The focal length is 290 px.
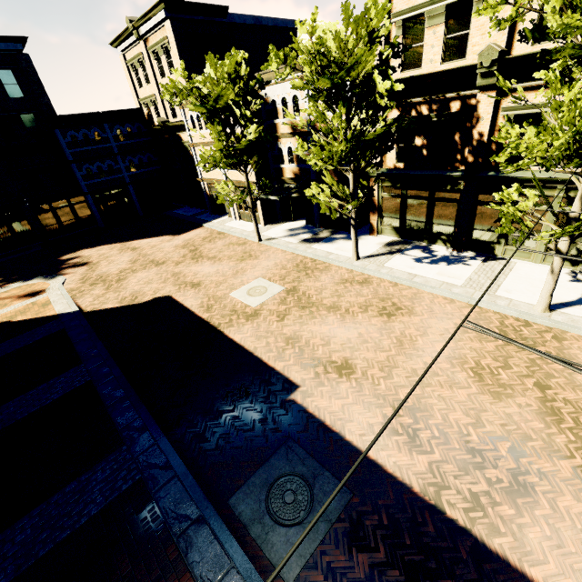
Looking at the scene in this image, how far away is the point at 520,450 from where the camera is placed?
6816 mm

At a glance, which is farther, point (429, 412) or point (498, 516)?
point (429, 412)

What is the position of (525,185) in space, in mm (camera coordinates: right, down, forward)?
(9864, -4463, 12258)

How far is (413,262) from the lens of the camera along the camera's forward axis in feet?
48.9

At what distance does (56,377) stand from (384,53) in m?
18.4

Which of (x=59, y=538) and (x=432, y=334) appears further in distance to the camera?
(x=432, y=334)

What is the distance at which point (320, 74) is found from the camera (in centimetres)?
1084

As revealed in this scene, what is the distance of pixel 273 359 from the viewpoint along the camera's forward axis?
10.4m

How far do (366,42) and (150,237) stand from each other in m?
21.0

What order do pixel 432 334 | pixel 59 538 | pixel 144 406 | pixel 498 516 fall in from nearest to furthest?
pixel 498 516 < pixel 59 538 < pixel 144 406 < pixel 432 334

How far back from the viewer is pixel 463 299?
38.9ft

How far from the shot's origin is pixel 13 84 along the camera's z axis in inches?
922

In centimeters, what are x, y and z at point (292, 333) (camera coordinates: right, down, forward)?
(5, 168, 1153)

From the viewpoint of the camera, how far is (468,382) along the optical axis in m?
8.57

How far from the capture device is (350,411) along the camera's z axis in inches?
325

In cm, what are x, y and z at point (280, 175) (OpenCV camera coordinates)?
(-77, -849, 2148)

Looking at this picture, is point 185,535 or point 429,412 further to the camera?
point 429,412

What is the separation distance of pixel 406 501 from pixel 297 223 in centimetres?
1909

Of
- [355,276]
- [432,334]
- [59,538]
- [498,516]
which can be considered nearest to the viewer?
[498,516]

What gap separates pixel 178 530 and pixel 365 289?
10722mm

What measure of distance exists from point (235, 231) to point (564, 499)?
70.4 feet

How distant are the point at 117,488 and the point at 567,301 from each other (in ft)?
51.4

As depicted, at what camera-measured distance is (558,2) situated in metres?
6.28
